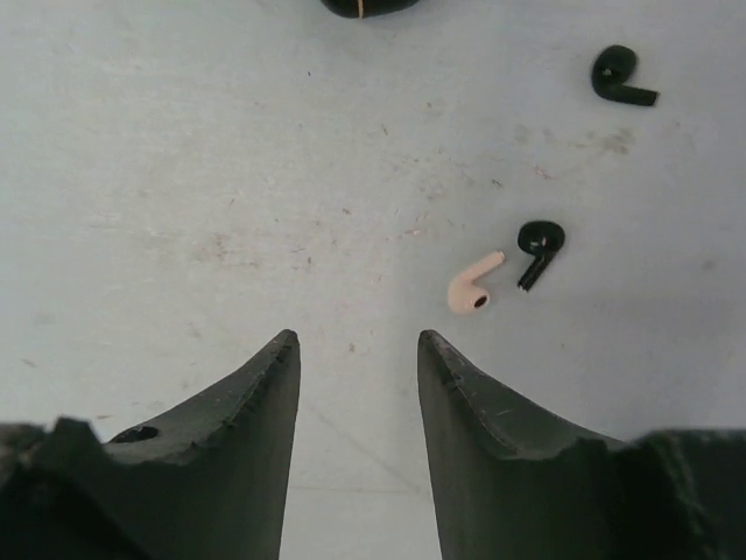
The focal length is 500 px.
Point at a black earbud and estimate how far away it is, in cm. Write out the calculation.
Location: (613, 69)
Opposite edges: (622, 101), (630, 51)
Size in the image = sqrt((630 - 622)^2 + (101 - 51)^2) = 51 px
True size: about 1.8 cm
Distance from the camera = focal length * true size / size in the image = 500 * 1.8 / 51 = 17.6 cm
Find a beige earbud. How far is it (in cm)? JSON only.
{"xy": [465, 296], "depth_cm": 21.8}
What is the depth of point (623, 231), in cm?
21.4
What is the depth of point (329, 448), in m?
0.238
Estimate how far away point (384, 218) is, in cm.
20.9
